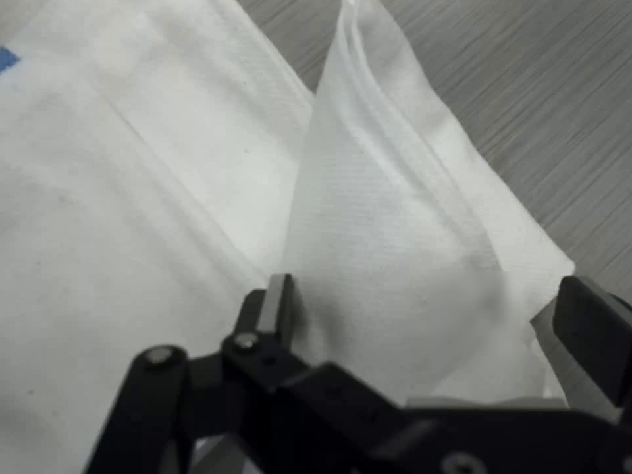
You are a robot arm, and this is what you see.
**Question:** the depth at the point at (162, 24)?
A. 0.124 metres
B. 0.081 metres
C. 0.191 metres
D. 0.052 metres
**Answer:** C

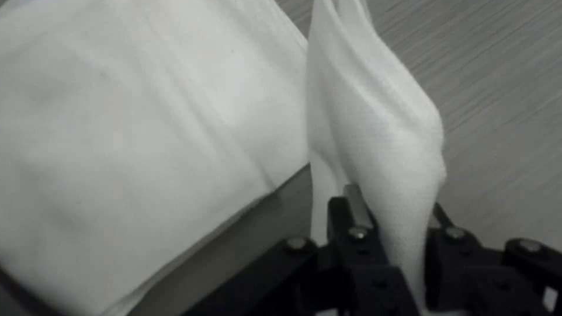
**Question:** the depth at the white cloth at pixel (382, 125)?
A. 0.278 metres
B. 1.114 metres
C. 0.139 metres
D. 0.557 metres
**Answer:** C

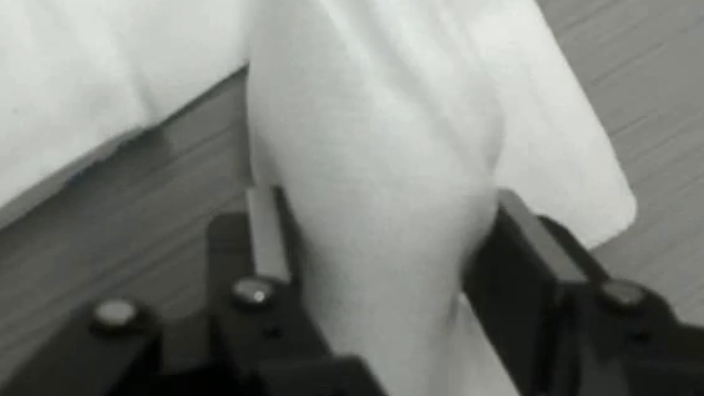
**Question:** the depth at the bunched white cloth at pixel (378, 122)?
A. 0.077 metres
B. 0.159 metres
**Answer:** B

